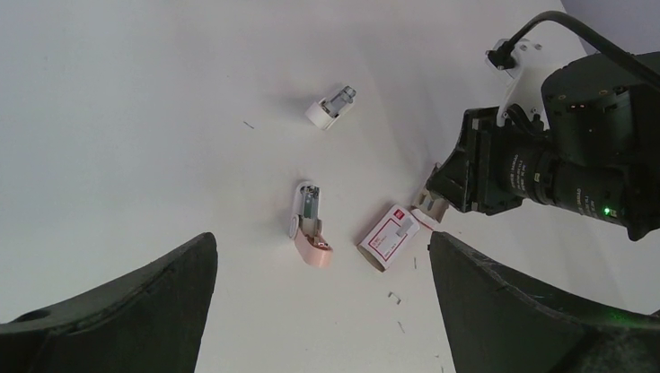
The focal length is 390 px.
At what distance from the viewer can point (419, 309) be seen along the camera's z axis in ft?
1.333

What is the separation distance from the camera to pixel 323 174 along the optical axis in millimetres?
416

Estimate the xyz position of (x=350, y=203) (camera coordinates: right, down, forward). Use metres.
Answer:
(0.022, 0.019, 0.416)

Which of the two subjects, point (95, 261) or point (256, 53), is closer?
point (95, 261)

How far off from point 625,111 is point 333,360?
29.8 centimetres

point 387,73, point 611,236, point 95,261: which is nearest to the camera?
point 95,261

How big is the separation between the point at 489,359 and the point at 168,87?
0.376 metres

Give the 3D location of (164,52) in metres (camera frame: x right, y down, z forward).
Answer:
(-0.167, -0.136, 0.393)

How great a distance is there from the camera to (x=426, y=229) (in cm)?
44.3

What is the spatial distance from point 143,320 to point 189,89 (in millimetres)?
342

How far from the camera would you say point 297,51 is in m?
0.456

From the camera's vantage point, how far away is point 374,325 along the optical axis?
38.1 centimetres

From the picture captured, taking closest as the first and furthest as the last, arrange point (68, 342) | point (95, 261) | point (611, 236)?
1. point (68, 342)
2. point (95, 261)
3. point (611, 236)

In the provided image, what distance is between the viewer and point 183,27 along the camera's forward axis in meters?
0.410

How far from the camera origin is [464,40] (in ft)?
1.905

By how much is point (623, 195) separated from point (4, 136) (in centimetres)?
47.1

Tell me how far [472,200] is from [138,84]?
340mm

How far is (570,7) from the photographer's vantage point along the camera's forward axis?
0.766 meters

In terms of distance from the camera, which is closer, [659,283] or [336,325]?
[336,325]

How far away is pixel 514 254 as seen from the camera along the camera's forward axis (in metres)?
0.482

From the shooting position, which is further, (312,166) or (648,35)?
(648,35)

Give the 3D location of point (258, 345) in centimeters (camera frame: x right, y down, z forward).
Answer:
(-6.3, 14.0, 33.5)

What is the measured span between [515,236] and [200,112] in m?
0.405
